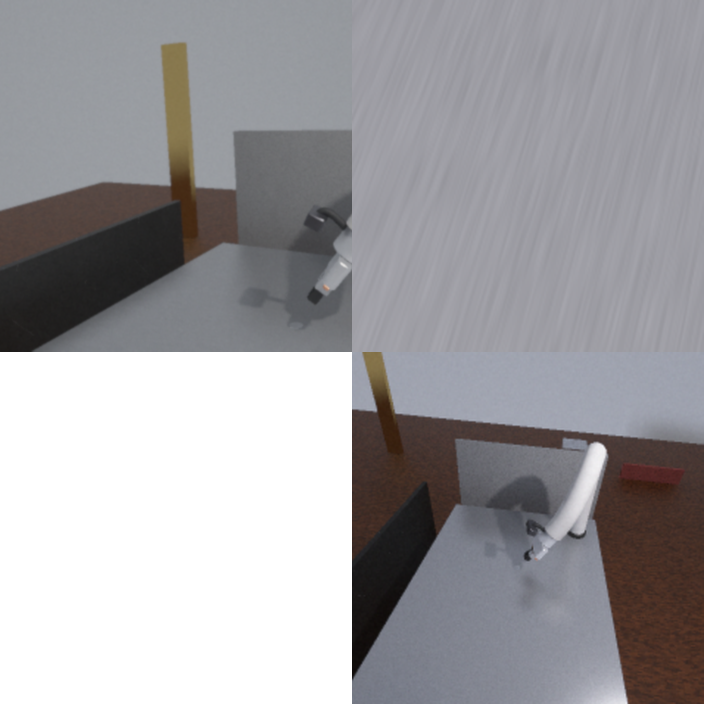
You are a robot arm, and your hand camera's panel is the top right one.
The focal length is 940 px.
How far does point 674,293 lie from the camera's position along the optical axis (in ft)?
0.655

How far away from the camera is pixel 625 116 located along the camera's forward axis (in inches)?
8.80

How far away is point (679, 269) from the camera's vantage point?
202mm

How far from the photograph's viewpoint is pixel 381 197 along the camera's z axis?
0.223 m

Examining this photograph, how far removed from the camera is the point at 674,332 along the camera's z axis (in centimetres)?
19.5

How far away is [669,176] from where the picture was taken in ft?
0.702
